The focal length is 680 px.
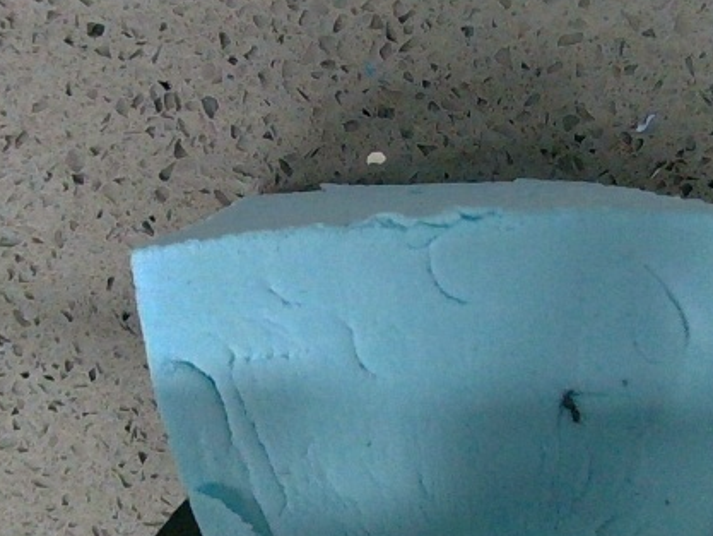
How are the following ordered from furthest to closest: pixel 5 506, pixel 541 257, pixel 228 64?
pixel 5 506, pixel 228 64, pixel 541 257

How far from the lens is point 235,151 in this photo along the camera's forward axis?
0.408ft

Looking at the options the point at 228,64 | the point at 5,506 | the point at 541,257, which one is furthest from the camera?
the point at 5,506

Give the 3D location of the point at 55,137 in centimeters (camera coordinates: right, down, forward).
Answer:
(-5.7, -2.4, 12.8)

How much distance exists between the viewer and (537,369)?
0.203 ft

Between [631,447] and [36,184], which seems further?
[36,184]

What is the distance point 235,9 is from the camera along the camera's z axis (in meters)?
0.12

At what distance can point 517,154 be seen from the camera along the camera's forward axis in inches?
4.72

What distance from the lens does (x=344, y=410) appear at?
0.06 m

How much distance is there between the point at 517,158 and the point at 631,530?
7.1 centimetres

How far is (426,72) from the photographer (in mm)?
119

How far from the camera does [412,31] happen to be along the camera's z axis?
0.12 m

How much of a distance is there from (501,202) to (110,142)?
88mm

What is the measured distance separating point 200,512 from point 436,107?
79mm

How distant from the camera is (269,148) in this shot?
124mm

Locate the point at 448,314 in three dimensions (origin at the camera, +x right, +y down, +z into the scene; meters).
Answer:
(0.008, 0.004, 0.062)

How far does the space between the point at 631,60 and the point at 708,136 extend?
1.9 centimetres

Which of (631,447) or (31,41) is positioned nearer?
(631,447)

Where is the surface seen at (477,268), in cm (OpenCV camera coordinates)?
(1.1, 0.0, 6.1)

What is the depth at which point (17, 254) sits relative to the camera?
0.13 m

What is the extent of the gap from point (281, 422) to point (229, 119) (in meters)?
0.07
